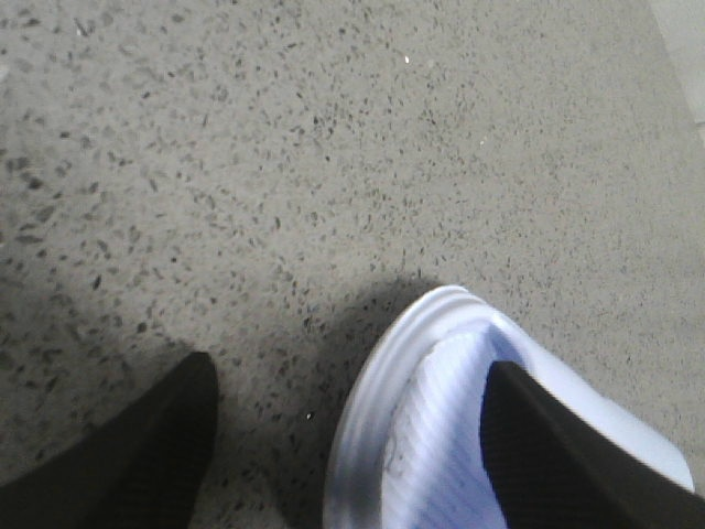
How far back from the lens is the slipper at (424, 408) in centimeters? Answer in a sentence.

I'd estimate 15.0 cm.

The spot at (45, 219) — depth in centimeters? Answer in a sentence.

I'd estimate 10.9 cm.

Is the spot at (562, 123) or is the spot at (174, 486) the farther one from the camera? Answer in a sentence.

The spot at (562, 123) is the more distant one.

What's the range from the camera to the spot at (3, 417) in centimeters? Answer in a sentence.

It's about 10.1 cm away.

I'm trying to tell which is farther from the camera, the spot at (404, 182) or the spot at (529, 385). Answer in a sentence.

The spot at (404, 182) lies farther out.

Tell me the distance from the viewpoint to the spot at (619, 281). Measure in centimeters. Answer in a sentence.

Its depth is about 30.8 cm.

